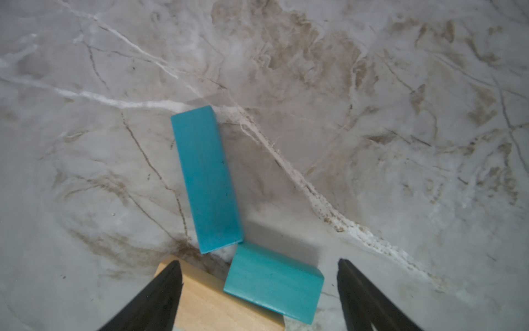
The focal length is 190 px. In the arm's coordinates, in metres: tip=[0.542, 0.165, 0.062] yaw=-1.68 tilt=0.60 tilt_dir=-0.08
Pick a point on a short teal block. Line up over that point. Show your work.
Short teal block: at (274, 286)
Spot straight below the gripper: (262, 253)
Offset right in the picture ~ 0.007 m
Offset up in the picture ~ -0.019 m
Picture right, in the arm's axes = (cos(yaw), sin(yaw)) = (cos(-1.68), sin(-1.68)) = (-0.109, -0.994)
Picture up, in the arm's axes = (-sin(yaw), cos(yaw)) = (0.994, -0.109)
Move = offset right * picture right + offset up * picture up = 0.007 * (-0.109, -0.994) + (-0.019) * (0.994, -0.109) = (-0.020, -0.005) m
Goal = tip + move = (0.542, 0.165) + (-0.020, -0.005) = (0.522, 0.160) m
Distance to move = sqrt((-0.020)**2 + (-0.005)**2) = 0.021 m
Already lined up (within 0.02 m)? 0.021 >= 0.02, so no
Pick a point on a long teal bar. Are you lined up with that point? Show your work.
Long teal bar: at (205, 181)
Spot straight below the gripper: (262, 253)
Offset right in the picture ~ -0.038 m
Offset up in the picture ~ 0.043 m
Picture right, in the arm's axes = (cos(yaw), sin(yaw)) = (cos(-1.68), sin(-1.68)) = (-0.109, -0.994)
Picture up, in the arm's axes = (-sin(yaw), cos(yaw)) = (0.994, -0.109)
Move = offset right * picture right + offset up * picture up = -0.038 * (-0.109, -0.994) + 0.043 * (0.994, -0.109) = (0.047, 0.033) m
Goal = tip + move = (0.542, 0.165) + (0.047, 0.033) = (0.589, 0.198) m
Distance to move = sqrt(0.047**2 + 0.033**2) = 0.057 m
Lined up (within 0.02 m)? 0.057 >= 0.02, so no
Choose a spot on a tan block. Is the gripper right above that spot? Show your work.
Tan block: at (205, 301)
Spot straight below the gripper: (262, 253)
Offset right in the picture ~ -0.036 m
Offset up in the picture ~ -0.028 m
Picture right, in the arm's axes = (cos(yaw), sin(yaw)) = (cos(-1.68), sin(-1.68)) = (-0.109, -0.994)
Picture up, in the arm's axes = (-sin(yaw), cos(yaw)) = (0.994, -0.109)
Move = offset right * picture right + offset up * picture up = -0.036 * (-0.109, -0.994) + (-0.028) * (0.994, -0.109) = (-0.024, 0.039) m
Goal = tip + move = (0.542, 0.165) + (-0.024, 0.039) = (0.518, 0.204) m
Distance to move = sqrt((-0.024)**2 + 0.039**2) = 0.046 m
Lined up (within 0.02 m)? 0.046 >= 0.02, so no
